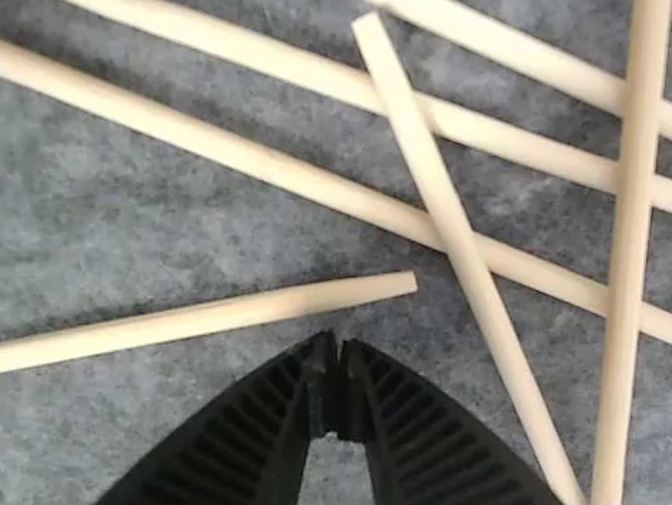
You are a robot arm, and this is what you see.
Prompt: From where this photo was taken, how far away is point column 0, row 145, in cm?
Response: 11.1

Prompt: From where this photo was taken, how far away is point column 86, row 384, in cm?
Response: 12.3

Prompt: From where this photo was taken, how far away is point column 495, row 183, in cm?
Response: 11.6

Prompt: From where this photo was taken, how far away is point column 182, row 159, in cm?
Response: 11.2

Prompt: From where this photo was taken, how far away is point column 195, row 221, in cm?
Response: 11.5

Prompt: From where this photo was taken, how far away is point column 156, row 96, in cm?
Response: 11.0

